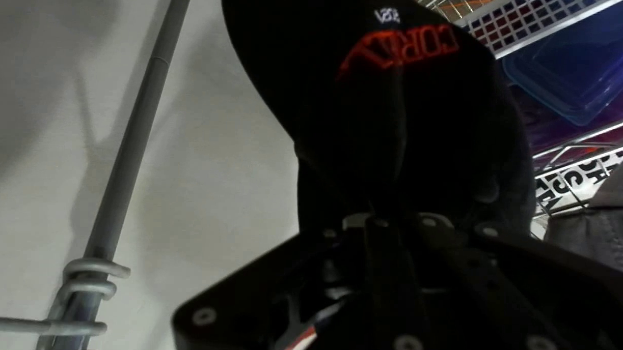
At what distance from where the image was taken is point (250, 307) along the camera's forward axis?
0.090 meters

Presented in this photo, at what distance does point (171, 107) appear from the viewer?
0.703 metres

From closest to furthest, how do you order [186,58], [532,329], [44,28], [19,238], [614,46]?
[532,329] < [614,46] < [19,238] < [44,28] < [186,58]

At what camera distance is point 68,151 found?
56.7 centimetres

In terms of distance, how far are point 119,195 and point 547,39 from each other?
0.527m

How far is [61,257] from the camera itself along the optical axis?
507 mm

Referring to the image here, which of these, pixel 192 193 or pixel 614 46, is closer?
pixel 614 46

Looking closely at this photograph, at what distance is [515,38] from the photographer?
0.440 metres

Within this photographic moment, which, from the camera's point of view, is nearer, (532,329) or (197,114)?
(532,329)

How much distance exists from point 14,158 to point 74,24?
0.275 metres

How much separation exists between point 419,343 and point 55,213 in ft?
1.936

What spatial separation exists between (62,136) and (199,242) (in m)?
0.261

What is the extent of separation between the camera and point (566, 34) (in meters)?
0.428

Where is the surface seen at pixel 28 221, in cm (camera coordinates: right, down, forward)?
(-37.5, 6.2, 50.4)

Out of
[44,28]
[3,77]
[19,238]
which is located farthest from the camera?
[44,28]

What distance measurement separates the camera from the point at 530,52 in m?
0.435

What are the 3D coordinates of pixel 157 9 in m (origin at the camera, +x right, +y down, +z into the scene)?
(-0.319, -0.343, 0.780)

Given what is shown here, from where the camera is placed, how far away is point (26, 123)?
1.805ft

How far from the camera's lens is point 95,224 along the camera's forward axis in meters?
0.410

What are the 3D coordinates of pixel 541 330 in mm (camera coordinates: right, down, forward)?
(44, 30, 72)

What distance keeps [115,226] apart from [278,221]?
360 millimetres

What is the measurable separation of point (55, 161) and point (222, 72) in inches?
14.87

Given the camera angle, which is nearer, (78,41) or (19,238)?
(19,238)
